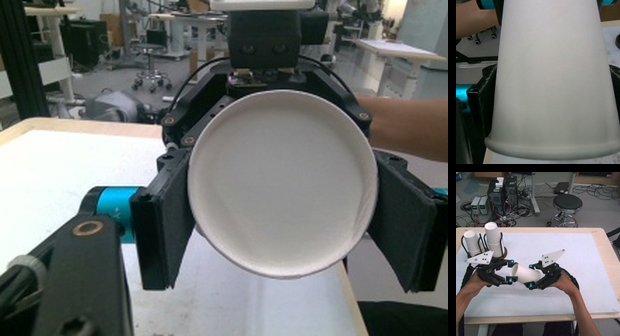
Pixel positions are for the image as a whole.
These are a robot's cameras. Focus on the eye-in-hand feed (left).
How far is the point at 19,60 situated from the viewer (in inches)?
48.51

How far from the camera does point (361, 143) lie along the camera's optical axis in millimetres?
84

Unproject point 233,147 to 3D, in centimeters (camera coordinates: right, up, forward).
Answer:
(0.3, 0.6, 9.0)

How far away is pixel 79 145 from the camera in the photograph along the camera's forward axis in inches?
21.48

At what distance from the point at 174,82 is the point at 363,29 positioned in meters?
2.47

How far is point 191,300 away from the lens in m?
0.28

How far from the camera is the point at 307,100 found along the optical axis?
0.290ft

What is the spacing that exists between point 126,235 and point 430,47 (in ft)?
18.62

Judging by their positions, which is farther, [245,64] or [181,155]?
[245,64]

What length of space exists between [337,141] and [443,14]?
18.414 feet

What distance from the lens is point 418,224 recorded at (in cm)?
6.8

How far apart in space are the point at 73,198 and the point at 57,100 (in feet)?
8.25

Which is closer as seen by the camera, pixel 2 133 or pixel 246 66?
pixel 246 66

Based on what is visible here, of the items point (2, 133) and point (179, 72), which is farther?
point (179, 72)

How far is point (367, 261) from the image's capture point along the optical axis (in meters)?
1.17

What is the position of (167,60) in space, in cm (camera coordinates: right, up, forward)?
(-76.7, 147.1, 424.8)

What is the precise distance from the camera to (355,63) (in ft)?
13.80
